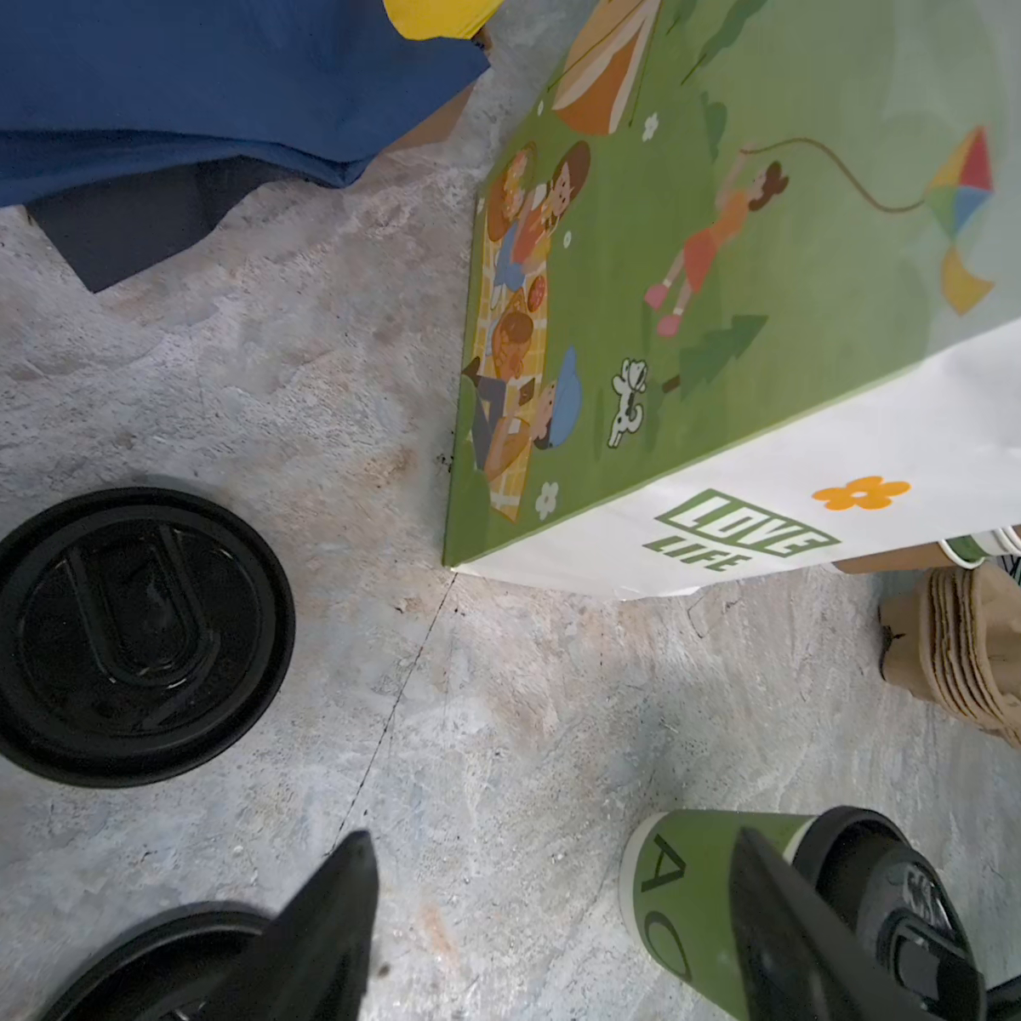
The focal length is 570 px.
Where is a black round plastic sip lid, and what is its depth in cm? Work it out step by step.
Location: (127, 607)
Edges: (56, 505), (188, 769)
Apparent size = √((188 - 56)² + (769 - 505)²) = 295 px
Real size ≈ 8.7 cm
Distance from the camera = focal length · real size / apparent size = 570 · 8.7 / 295 = 16.8 cm
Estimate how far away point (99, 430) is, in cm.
20.5
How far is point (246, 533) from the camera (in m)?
0.21
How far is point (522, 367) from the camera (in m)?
0.25
